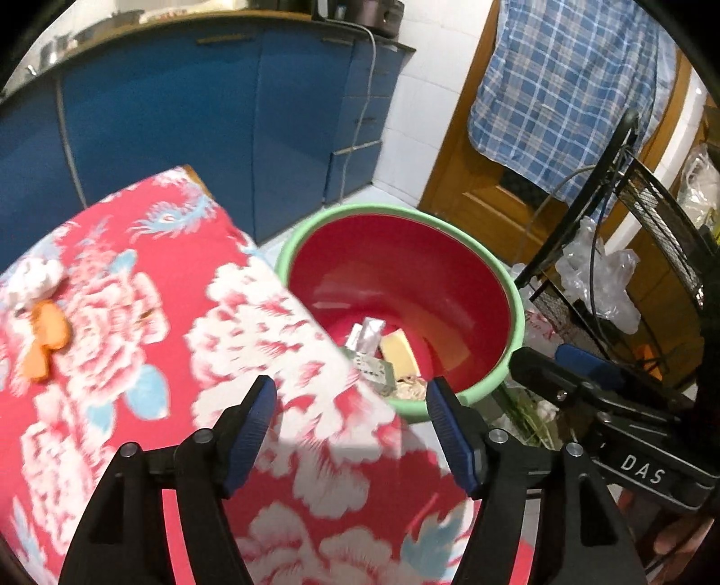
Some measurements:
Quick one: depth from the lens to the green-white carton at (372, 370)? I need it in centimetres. I'd say 40.2 centimetres.
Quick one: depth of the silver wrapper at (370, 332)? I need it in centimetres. I'd say 44.9 centimetres.
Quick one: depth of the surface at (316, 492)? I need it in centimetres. I'd say 12.0 centimetres.
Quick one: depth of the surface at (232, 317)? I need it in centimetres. I'd say 17.1 centimetres.
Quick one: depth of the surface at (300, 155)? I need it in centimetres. I'd say 80.3 centimetres.
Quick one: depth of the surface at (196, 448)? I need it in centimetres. I'd say 6.6 centimetres.
